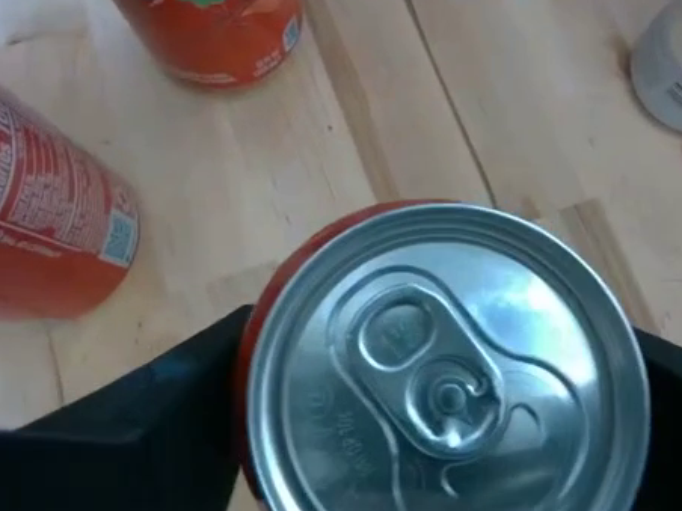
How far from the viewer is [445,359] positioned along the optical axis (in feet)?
0.209

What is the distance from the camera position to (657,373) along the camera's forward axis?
71mm

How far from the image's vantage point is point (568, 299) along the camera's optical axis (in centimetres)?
6.6

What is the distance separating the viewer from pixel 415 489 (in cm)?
6.2

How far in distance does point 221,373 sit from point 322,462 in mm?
25

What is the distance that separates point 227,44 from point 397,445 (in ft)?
0.497

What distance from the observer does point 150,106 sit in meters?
0.204

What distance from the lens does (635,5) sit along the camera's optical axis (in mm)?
209

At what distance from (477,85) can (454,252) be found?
0.161 m

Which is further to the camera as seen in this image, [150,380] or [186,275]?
[186,275]

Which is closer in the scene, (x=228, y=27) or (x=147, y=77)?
(x=228, y=27)

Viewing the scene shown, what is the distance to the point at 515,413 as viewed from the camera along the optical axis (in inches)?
2.50

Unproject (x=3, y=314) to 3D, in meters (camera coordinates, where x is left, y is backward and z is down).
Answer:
(0.098, -0.150, 0.017)

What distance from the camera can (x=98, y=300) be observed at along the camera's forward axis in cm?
18.2

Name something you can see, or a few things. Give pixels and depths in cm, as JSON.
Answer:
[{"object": "red can", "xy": [444, 364], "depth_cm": 6.4}]

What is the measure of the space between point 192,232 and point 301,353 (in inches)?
5.57

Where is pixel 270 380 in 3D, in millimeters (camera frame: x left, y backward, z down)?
(9, -64, 16)

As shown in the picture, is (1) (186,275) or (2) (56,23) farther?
(2) (56,23)
